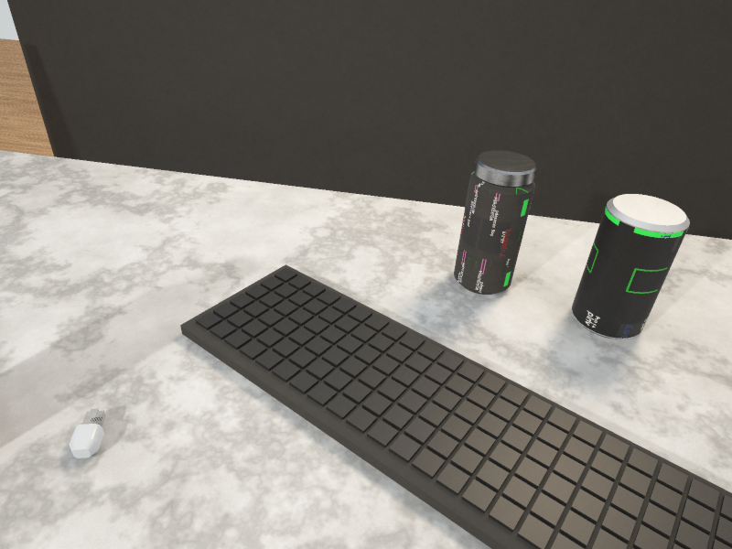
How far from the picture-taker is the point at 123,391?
16.23 inches

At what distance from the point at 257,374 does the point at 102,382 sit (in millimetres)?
124

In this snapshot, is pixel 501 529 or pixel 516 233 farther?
pixel 516 233

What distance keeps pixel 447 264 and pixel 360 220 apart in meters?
0.136

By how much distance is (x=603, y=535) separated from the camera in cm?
31.5

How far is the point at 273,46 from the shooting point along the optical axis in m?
0.813

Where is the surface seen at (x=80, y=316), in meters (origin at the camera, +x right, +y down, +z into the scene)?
(-0.263, 0.038, 0.484)

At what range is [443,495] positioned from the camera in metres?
0.335

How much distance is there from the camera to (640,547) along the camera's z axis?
12.21 inches

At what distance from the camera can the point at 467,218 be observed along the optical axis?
0.510 metres

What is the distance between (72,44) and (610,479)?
977mm

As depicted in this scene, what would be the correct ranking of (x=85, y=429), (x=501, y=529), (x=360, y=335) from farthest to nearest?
1. (x=360, y=335)
2. (x=85, y=429)
3. (x=501, y=529)

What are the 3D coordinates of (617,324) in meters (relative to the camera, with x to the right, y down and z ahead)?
(0.229, 0.045, 0.479)

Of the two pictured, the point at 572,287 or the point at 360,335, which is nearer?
the point at 360,335

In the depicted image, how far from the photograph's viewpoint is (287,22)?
0.790m

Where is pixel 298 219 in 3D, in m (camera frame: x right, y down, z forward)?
(-0.084, -0.069, 0.656)

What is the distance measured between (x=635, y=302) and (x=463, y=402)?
0.191 meters

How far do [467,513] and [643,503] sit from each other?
0.116 metres

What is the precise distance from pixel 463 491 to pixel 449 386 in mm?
89

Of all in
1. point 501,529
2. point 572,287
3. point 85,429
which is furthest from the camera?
point 572,287

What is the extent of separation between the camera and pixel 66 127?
37.68 inches

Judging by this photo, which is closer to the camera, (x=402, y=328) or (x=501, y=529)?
(x=501, y=529)

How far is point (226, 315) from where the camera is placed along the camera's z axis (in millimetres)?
469
